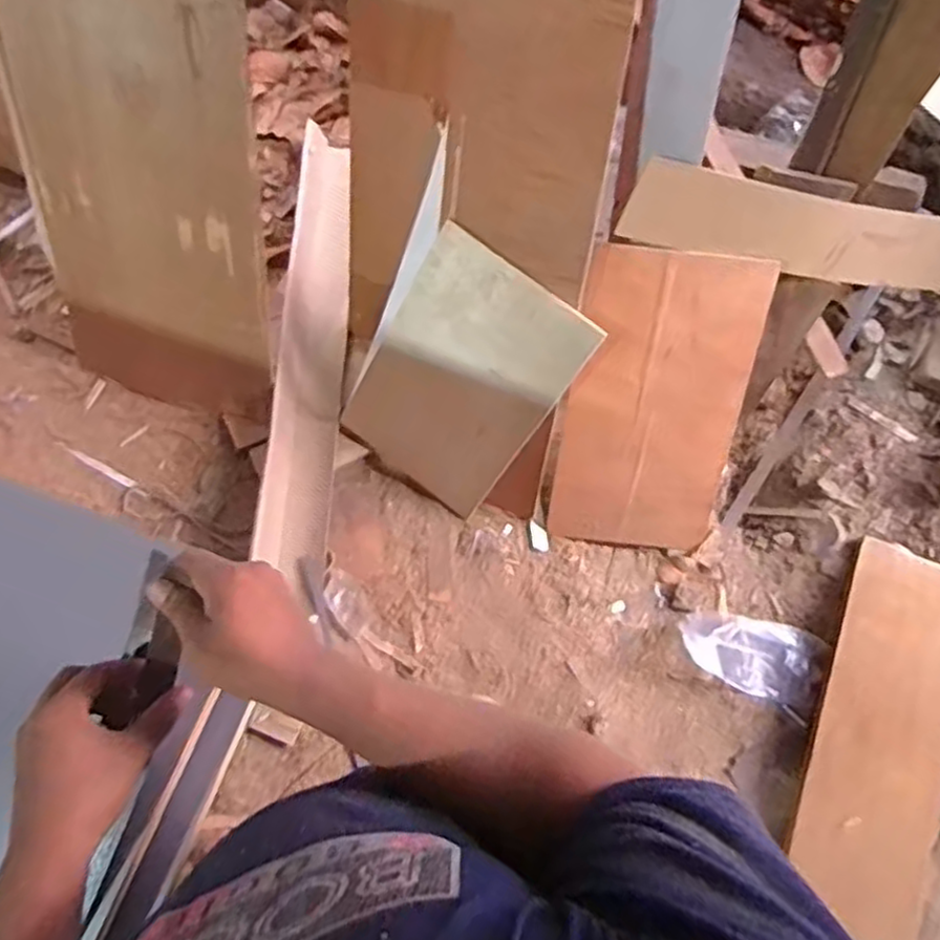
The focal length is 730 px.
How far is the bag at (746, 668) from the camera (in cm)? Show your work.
Opposite edges: (680, 622), (817, 698)
Physical span ≈ 32.2 cm
Span in pixels = √((817 − 680)² + (698 − 622)²) = 157 px
Depth = focal length × physical span ÷ span in pixels = 730 × 32.2 ÷ 157 = 149.7 cm
